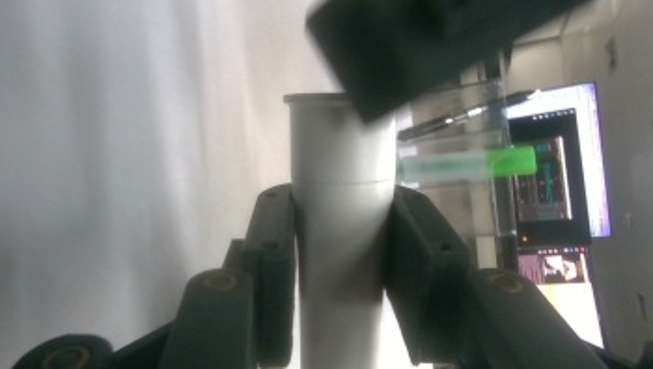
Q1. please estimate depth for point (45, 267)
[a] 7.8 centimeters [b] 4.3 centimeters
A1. a

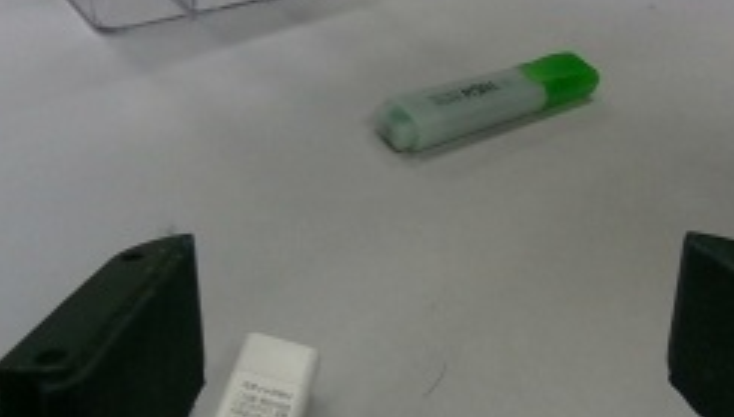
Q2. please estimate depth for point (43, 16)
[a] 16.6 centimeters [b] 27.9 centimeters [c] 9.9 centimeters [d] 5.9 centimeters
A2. b

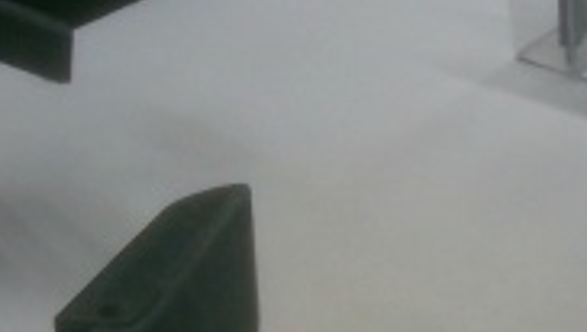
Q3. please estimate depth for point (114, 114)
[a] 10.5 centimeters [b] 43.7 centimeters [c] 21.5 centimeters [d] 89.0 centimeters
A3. b

